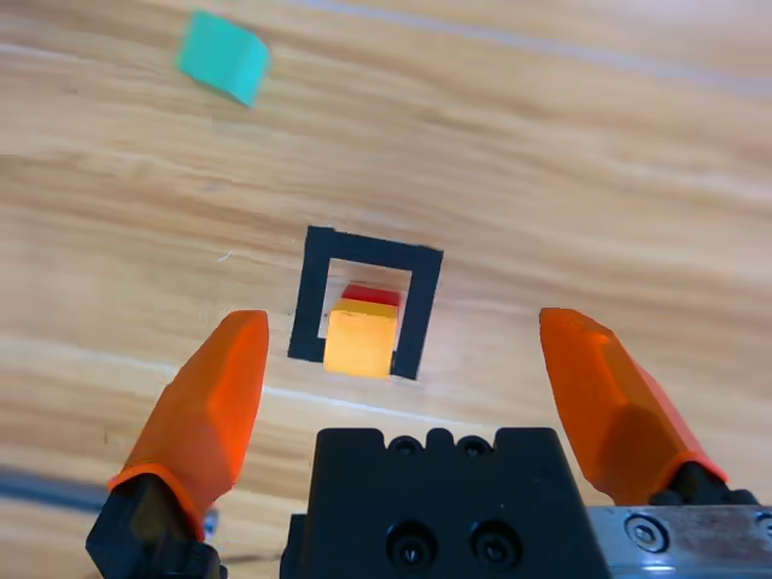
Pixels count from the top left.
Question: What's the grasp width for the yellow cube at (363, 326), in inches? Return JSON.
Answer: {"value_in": 1.6}

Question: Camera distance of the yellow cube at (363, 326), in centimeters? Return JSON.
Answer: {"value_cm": 28.1}

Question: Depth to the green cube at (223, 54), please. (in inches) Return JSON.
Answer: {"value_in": 11.7}

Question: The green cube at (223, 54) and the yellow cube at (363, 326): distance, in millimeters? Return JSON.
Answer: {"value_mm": 193}

